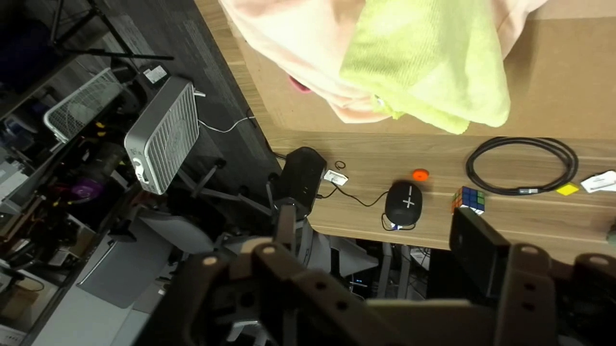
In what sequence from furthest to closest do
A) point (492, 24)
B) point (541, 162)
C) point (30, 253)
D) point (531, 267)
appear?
point (30, 253) → point (541, 162) → point (492, 24) → point (531, 267)

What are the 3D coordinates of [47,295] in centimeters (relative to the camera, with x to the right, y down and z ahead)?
(-192.2, 88.5, 259.7)

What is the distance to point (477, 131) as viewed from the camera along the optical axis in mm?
413

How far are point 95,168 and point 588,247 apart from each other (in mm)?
2543

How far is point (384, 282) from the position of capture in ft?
9.399

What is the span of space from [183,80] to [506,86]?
1919 mm

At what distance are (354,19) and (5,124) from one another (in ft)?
7.032

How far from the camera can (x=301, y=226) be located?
1954mm

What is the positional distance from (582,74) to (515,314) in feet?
1.110

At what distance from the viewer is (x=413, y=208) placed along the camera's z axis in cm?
90.7

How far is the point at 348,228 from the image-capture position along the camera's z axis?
4.163 ft

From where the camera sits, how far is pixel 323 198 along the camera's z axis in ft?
3.777

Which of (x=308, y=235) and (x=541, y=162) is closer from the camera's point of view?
(x=541, y=162)

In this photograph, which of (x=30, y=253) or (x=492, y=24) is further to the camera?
(x=30, y=253)

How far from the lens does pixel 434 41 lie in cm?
22.4

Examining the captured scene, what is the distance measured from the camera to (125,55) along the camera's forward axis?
5.879 ft

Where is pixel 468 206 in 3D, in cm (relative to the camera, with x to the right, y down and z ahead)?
(39.4, 7.9, 87.8)

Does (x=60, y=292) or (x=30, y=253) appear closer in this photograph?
(x=30, y=253)

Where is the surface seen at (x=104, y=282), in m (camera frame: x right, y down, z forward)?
(-1.332, 0.698, 2.293)

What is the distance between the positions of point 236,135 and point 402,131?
191.2 centimetres

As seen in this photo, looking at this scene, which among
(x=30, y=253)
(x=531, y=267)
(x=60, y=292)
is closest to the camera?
(x=531, y=267)

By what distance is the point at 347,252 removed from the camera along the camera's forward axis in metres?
1.883

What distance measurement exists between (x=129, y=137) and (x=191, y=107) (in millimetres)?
480
